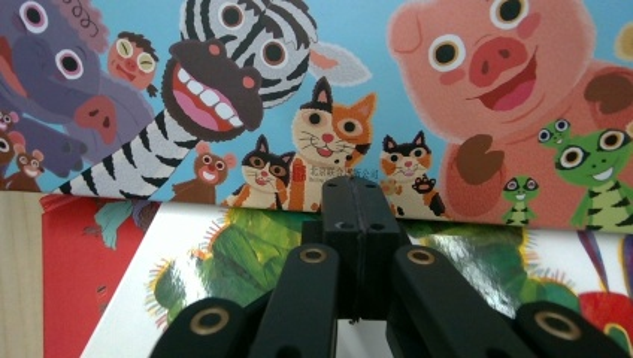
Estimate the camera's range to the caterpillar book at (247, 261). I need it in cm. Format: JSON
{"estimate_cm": 12.8}
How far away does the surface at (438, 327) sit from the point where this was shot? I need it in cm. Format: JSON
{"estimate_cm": 4.9}
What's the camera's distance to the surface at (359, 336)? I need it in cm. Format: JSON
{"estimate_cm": 9.6}
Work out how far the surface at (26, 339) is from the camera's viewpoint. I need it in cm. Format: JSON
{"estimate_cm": 12.0}
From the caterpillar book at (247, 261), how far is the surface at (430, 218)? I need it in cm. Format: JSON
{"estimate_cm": 7.1}
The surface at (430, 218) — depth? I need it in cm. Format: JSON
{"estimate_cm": 10.7}
